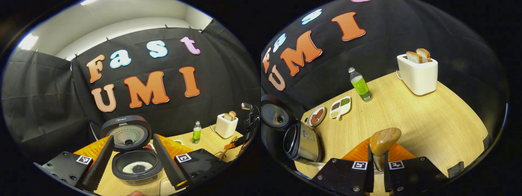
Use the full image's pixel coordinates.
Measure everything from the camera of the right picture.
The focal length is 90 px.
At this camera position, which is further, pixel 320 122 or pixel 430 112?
pixel 320 122

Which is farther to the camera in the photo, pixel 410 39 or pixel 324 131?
pixel 410 39

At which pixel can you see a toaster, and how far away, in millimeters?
(418, 73), 289 millimeters

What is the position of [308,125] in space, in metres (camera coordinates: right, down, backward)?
(-0.525, 0.208, -0.337)

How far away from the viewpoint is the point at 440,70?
0.657 metres

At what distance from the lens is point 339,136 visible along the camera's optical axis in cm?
29.2

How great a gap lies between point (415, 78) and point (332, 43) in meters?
0.540

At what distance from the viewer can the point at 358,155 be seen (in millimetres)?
78

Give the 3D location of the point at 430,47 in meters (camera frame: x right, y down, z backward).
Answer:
(0.357, -0.485, -0.572)

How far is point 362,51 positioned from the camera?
465 mm

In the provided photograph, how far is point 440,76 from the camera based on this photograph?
69.7 centimetres

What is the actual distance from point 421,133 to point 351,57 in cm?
59.4

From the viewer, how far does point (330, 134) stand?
304mm

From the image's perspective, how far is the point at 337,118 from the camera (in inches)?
13.79

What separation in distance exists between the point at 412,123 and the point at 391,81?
332mm

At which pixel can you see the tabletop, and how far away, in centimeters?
(420, 117), 29.7 centimeters

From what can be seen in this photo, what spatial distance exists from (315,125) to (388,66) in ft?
2.264

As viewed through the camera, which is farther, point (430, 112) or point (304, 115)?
point (304, 115)

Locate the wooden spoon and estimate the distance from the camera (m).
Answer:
(383, 140), 0.093 m

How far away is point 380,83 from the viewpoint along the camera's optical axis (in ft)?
1.753
